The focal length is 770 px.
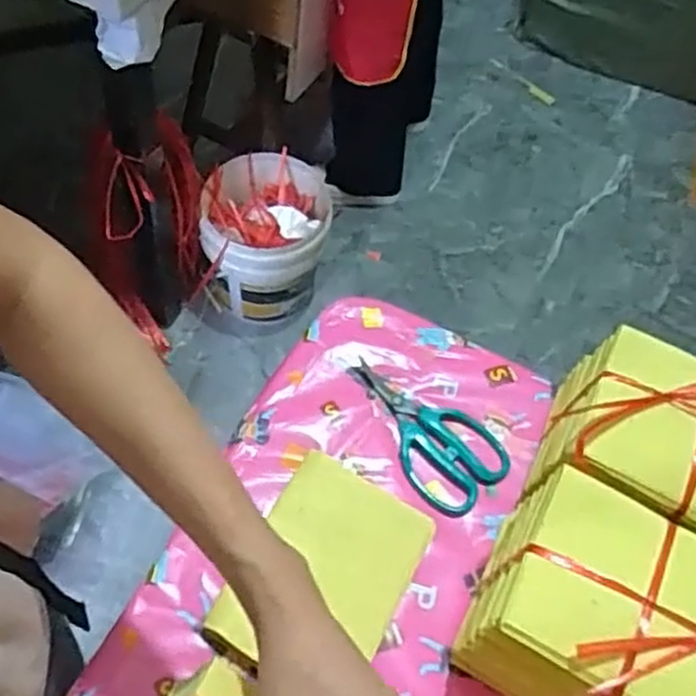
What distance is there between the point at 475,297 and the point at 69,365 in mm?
1311

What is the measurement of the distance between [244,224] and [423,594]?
3.241ft

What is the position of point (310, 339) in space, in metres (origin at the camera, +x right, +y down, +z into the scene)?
(-0.036, -0.010, 0.721)

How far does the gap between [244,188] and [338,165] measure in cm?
37.4

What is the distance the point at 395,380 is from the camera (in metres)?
0.703

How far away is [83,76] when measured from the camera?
1504 millimetres

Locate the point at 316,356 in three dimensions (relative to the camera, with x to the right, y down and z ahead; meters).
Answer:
(-0.030, 0.006, 0.709)

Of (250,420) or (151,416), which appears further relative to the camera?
(250,420)

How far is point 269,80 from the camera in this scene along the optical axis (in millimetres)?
1797

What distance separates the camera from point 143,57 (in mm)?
963

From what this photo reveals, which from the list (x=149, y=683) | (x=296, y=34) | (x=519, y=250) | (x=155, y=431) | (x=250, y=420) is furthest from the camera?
(x=519, y=250)

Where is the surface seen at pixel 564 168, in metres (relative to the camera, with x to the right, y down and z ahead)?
(0.486, -0.414, 1.772)

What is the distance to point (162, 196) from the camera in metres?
1.358

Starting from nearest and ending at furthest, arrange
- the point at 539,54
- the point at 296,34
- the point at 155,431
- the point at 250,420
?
the point at 155,431, the point at 250,420, the point at 296,34, the point at 539,54

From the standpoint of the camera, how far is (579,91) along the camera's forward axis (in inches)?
77.64

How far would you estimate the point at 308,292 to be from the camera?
1.500 metres

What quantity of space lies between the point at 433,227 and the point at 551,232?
250 millimetres

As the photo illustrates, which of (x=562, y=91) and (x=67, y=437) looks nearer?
(x=67, y=437)

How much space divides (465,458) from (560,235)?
1131 mm

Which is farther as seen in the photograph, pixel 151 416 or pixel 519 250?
pixel 519 250

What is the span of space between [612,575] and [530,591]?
1.96 inches

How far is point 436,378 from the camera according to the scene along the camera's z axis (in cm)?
70.9

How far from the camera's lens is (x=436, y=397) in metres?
0.700
